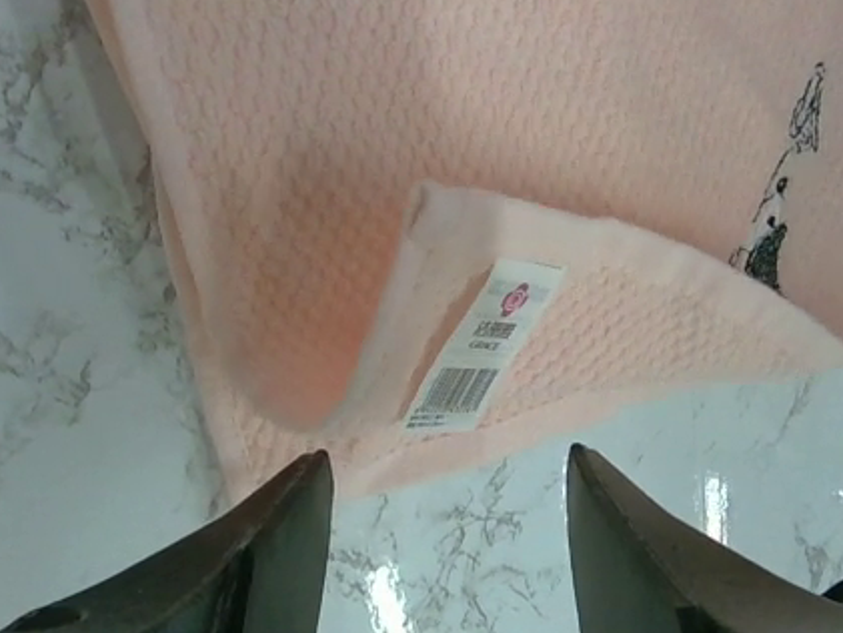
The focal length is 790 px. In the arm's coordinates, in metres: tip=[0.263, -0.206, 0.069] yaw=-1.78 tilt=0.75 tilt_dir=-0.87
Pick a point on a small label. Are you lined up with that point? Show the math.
Small label: at (457, 389)
Where the gripper would land if lowered vertically: (358, 405)
Error right in the picture ≈ 0.029 m
Error up in the picture ≈ -0.002 m
Picture right, in the arm's axes = (cos(yaw), sin(yaw)) = (cos(-1.78), sin(-1.78)) = (-0.208, -0.978)
Picture up, in the arm's axes = (-sin(yaw), cos(yaw)) = (0.978, -0.208)
Move = error right * picture right + error up * picture up = 0.029 * (-0.208, -0.978) + (-0.002) * (0.978, -0.208) = (-0.008, -0.028) m
Goal = tip + move = (0.263, -0.206) + (-0.008, -0.028) = (0.255, -0.234) m
Length of the move = sqrt((-0.008)^2 + (-0.028)^2) = 0.029 m
Lined up (within 0.02 m)? 0.029 >= 0.02, so no
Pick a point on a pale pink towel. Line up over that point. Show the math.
Pale pink towel: at (667, 67)
Where the gripper would land if lowered vertically: (358, 405)
Error right in the picture ≈ 0.106 m
Error up in the picture ≈ 0.078 m
Picture right, in the arm's axes = (cos(yaw), sin(yaw)) = (cos(-1.78), sin(-1.78)) = (-0.208, -0.978)
Picture up, in the arm's axes = (-sin(yaw), cos(yaw)) = (0.978, -0.208)
Move = error right * picture right + error up * picture up = 0.106 * (-0.208, -0.978) + 0.078 * (0.978, -0.208) = (0.054, -0.120) m
Goal = tip + move = (0.263, -0.206) + (0.054, -0.120) = (0.317, -0.326) m
Length of the move = sqrt(0.054^2 + (-0.120)^2) = 0.132 m
Lined up before moving (within 0.02 m)? 0.132 >= 0.02, so no
